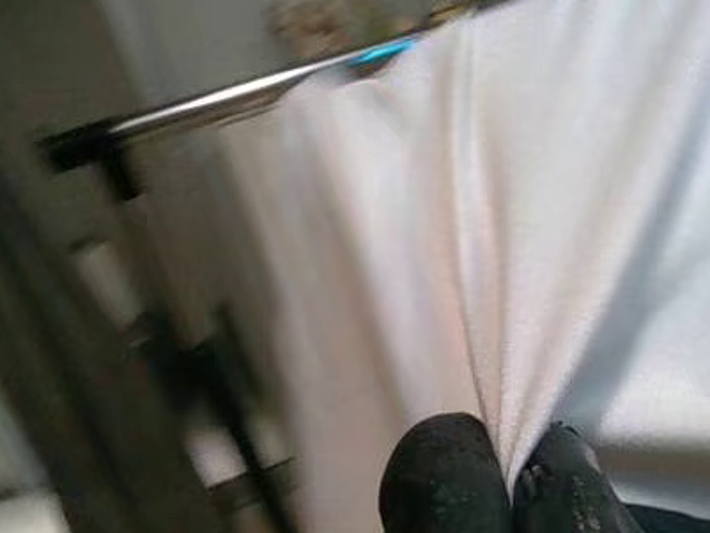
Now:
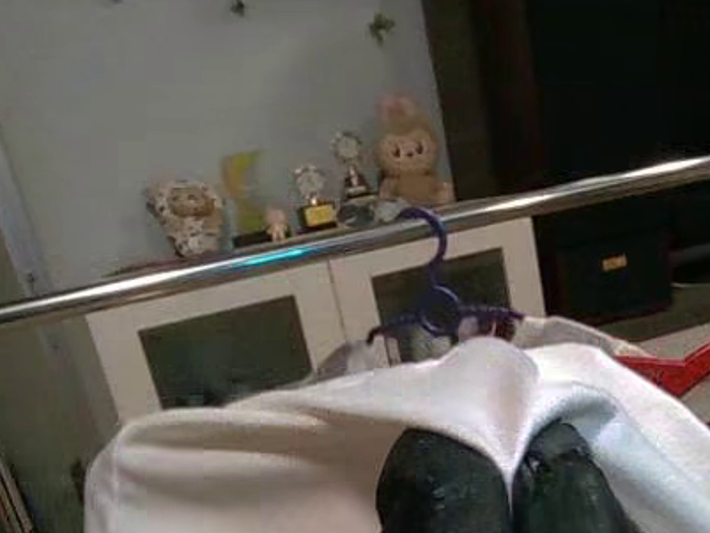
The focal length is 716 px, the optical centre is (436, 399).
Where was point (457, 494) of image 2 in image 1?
on the gripper
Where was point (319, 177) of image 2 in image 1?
out of view
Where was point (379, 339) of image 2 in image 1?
hidden
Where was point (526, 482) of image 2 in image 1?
on the gripper
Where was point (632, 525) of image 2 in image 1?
on the gripper
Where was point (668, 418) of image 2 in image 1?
moved
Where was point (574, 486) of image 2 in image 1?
on the gripper
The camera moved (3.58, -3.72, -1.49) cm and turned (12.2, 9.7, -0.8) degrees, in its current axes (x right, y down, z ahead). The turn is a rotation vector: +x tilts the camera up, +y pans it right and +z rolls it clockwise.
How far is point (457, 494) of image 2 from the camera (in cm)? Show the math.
Match in image 1: it moves with the camera, so can't triangulate
Depth: about 7.1 cm
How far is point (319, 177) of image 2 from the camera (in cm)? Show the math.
Match in image 1: out of view, so can't triangulate
Depth: about 131.3 cm
